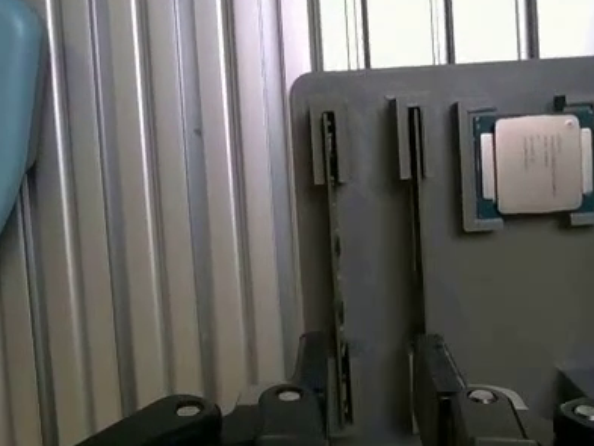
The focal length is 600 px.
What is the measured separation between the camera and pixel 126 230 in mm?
289

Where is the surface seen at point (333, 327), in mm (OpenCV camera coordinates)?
(17, 49, 284)

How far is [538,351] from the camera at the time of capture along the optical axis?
10.89 inches

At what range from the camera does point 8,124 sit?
0.25m

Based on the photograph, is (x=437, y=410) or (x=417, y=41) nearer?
(x=437, y=410)

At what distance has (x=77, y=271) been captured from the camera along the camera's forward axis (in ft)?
0.96

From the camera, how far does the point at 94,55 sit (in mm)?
281

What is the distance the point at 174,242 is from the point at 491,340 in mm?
156

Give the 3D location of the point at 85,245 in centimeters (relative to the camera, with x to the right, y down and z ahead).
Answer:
(-10.1, 1.0, 29.0)

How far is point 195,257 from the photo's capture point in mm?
290

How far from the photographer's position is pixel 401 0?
0.885 feet

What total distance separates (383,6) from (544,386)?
0.19 m

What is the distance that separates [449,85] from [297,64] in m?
0.07

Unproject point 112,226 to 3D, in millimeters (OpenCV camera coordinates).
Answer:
(-88, 1, 291)

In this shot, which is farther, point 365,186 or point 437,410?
point 365,186

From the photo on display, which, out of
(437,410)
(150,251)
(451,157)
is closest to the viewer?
(437,410)

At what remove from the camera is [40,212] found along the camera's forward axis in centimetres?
28.9

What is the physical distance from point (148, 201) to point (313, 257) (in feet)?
0.27

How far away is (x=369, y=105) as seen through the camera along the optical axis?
0.882ft

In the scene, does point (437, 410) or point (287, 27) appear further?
point (287, 27)

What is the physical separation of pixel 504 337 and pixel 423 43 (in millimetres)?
143

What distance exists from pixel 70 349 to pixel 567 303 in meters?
0.24

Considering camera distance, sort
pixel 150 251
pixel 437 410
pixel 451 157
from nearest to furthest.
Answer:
pixel 437 410, pixel 451 157, pixel 150 251
